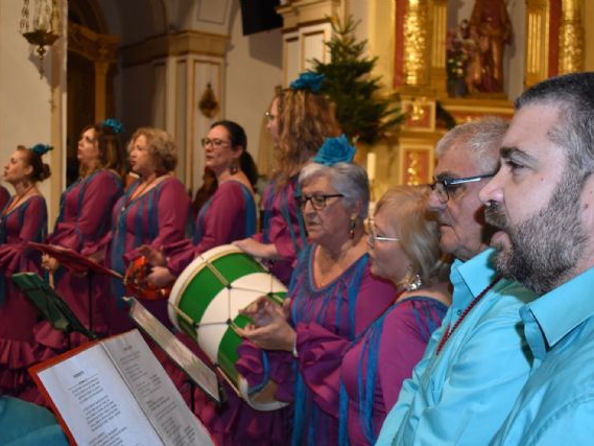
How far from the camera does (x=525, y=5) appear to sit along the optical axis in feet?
33.1

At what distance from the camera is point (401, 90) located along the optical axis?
8756 mm

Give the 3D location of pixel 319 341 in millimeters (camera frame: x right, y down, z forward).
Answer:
(76, 392, 2835)

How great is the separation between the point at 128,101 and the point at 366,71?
22.2ft

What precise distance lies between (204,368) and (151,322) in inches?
8.5

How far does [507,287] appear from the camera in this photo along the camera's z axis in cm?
168

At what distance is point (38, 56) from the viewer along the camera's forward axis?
8.02m

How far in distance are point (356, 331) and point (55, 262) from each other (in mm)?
3453

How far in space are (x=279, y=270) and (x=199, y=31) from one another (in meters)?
9.13

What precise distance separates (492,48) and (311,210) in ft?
23.8

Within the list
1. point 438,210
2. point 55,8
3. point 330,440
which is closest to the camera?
point 438,210

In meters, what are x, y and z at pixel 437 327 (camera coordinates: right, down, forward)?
(0.39, 0.29, 2.37)

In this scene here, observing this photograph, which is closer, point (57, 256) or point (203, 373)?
point (203, 373)

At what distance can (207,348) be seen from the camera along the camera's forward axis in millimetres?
3523

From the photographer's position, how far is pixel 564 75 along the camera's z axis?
1.27 meters

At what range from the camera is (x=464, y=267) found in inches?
76.4

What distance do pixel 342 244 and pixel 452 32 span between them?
7.12 metres

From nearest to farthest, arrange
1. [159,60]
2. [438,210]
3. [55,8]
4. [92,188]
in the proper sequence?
[438,210] → [92,188] → [55,8] → [159,60]

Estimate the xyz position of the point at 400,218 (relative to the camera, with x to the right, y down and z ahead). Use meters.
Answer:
(0.31, -0.01, 2.58)

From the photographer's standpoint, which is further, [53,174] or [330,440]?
[53,174]

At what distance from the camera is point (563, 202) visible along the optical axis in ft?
3.91

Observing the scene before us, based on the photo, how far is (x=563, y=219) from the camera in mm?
1191

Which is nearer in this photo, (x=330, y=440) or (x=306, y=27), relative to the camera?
(x=330, y=440)
